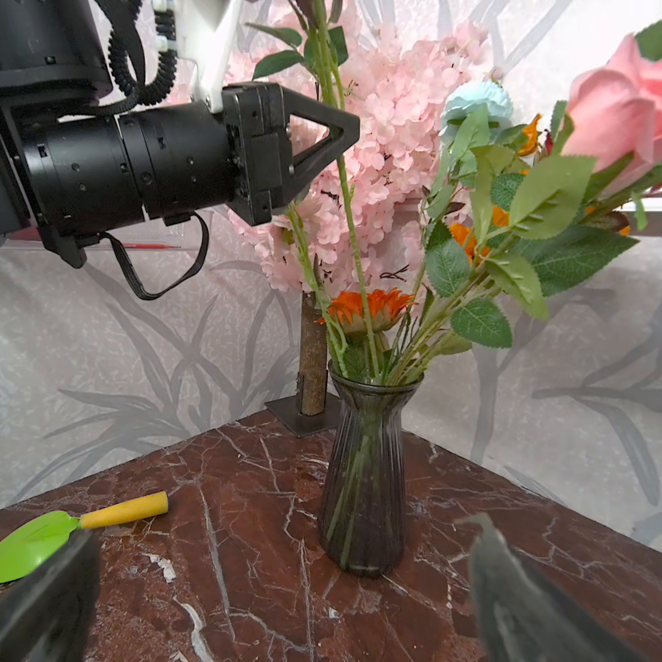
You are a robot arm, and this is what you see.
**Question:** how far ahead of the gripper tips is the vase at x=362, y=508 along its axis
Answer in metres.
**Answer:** 0.219 m

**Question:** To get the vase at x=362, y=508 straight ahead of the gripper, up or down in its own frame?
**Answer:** down

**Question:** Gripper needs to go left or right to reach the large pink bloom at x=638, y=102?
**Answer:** right

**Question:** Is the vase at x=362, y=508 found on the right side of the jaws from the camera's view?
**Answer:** yes

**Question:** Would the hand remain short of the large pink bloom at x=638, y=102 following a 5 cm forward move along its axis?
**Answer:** yes

